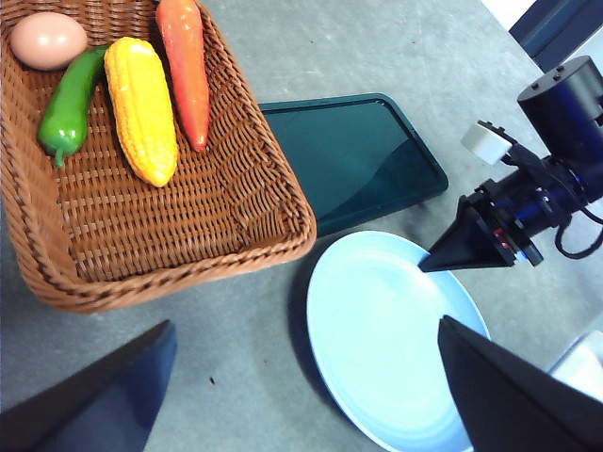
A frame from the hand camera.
- fingertips to the basket @ <236, 202>, forward component along the approach axis only? Use inches.
- 9.9 inches
- To center the corn @ <141, 108> on the gripper's axis, what sideways and vertical motion is required? Use inches.
- Left 5.1 inches, up 1.6 inches
- Give the end-effector-frame move to the carrot @ <185, 65>, all three parts. Use inches.
- Left 4.3 inches, up 2.8 inches, forward 11.9 inches
- Looking down from my wrist, is the black tray @ <353, 155> off to my left?
- No
- How far is the black tray @ <353, 155> beyond where the jaws currently end, along the gripper axis? Use inches.
- 15.4 inches
- For alignment with the green pepper @ <63, 108>, how should the TCP move across and up or down in its own frame? Use inches.
- Left 7.2 inches, up 1.6 inches
